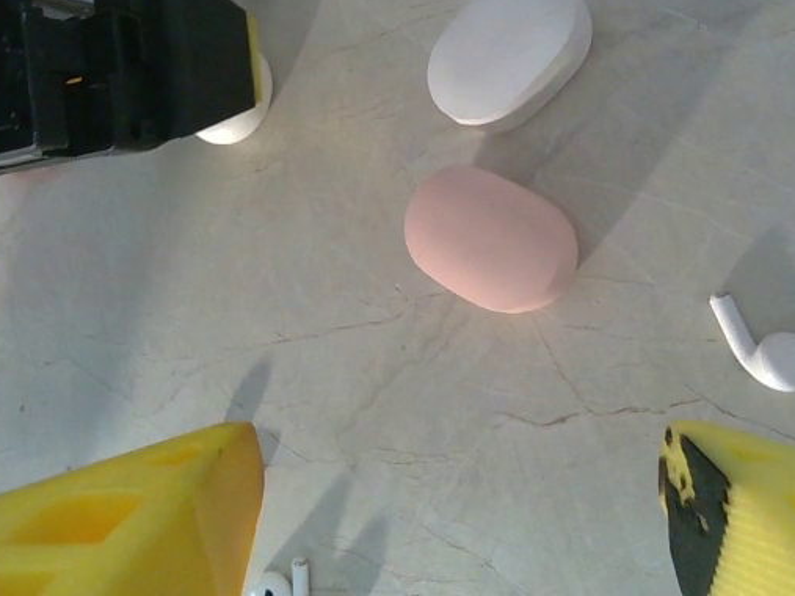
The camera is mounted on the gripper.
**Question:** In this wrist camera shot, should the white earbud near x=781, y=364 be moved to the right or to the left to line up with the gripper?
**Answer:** left

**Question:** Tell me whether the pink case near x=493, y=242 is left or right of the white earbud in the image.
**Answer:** left

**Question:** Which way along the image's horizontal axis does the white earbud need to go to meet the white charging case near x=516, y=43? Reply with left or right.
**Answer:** left

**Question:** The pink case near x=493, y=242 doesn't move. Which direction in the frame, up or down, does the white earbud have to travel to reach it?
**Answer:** up

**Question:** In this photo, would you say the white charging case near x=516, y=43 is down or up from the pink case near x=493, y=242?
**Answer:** up

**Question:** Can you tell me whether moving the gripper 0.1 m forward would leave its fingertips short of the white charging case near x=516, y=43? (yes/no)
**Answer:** Yes

